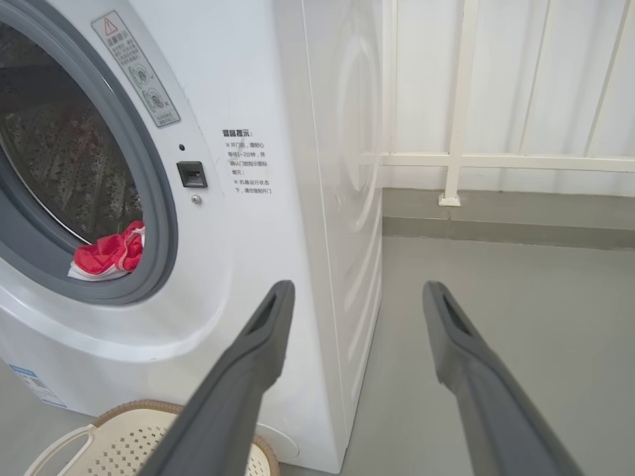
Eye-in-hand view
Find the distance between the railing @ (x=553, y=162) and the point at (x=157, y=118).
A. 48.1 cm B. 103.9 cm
B
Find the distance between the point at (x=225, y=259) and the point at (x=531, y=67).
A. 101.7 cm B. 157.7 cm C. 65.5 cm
A
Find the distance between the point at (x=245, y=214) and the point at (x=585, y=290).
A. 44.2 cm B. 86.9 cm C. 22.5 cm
B
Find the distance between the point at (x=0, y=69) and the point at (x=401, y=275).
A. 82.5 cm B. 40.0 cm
A
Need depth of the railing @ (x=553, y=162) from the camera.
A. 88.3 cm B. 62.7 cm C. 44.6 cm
A
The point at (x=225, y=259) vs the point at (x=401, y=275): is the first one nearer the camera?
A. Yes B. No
A
